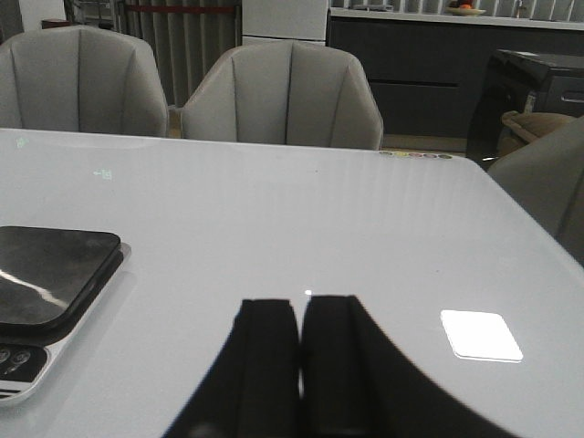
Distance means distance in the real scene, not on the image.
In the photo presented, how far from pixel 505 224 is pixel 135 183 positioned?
528mm

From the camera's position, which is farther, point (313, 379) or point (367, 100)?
point (367, 100)

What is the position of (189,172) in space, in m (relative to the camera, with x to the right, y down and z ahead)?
(-0.162, -0.058, 0.729)

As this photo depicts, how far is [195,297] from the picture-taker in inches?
16.88

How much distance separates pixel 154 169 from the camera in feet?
2.407

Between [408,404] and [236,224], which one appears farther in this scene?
[236,224]

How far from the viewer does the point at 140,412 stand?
310 millimetres

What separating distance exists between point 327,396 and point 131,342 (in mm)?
332

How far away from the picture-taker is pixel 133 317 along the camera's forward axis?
39.8 cm

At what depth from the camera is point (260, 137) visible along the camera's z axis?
1158mm

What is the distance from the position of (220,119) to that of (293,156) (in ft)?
1.168

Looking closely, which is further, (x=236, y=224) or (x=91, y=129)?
(x=91, y=129)

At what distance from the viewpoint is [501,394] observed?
343 millimetres

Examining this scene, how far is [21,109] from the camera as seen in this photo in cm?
111.2

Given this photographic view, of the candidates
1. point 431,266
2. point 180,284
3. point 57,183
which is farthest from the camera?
point 57,183

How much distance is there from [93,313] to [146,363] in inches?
3.29

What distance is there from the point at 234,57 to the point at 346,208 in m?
0.652

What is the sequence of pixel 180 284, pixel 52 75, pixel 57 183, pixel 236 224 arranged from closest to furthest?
1. pixel 180 284
2. pixel 236 224
3. pixel 57 183
4. pixel 52 75

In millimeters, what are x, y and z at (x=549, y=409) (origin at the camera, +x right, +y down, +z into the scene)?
(192, 148, 333)

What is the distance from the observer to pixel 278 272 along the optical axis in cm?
47.6

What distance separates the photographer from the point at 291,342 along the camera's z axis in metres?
0.093

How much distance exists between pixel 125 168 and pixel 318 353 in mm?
703

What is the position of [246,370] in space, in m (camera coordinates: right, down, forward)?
(-0.008, 0.030, 0.083)
